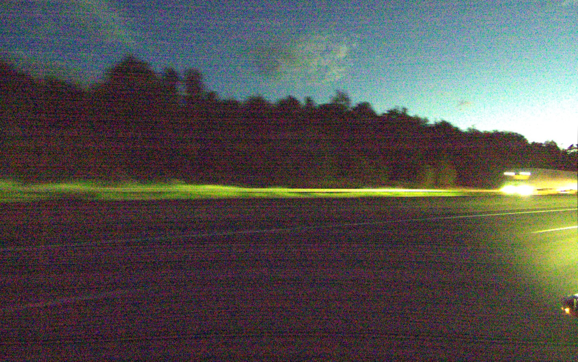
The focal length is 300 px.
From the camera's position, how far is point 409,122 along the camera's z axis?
6798 centimetres

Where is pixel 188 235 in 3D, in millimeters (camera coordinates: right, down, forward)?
(-2719, 1330, 7845)

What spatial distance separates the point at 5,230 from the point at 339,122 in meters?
54.5

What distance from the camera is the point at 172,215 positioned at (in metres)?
8.90

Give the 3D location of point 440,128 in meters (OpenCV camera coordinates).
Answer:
(40.32, -14.04, 79.79)

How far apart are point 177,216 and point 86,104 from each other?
44.3 metres

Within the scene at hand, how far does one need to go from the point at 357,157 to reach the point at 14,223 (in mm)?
52677

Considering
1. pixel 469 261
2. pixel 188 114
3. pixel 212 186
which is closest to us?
pixel 469 261

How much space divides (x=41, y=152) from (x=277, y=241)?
40.1 meters

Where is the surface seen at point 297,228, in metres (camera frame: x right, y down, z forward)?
(0.21, 1.37, 9.41)

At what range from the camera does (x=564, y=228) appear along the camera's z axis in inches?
411

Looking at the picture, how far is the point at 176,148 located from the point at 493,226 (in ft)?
132

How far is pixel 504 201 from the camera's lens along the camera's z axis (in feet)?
60.1

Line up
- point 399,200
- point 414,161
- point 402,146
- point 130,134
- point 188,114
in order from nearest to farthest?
1. point 399,200
2. point 130,134
3. point 188,114
4. point 414,161
5. point 402,146

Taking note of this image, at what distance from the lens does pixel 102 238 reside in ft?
23.6

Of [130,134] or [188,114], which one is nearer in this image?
[130,134]

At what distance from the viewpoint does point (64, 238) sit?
7.08 metres

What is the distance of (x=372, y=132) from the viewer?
202 ft

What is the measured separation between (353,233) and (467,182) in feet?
244

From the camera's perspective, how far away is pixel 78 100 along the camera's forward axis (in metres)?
41.9

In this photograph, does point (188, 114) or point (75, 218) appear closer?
point (75, 218)

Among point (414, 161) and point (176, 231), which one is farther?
point (414, 161)

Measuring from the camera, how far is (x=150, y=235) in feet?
25.1
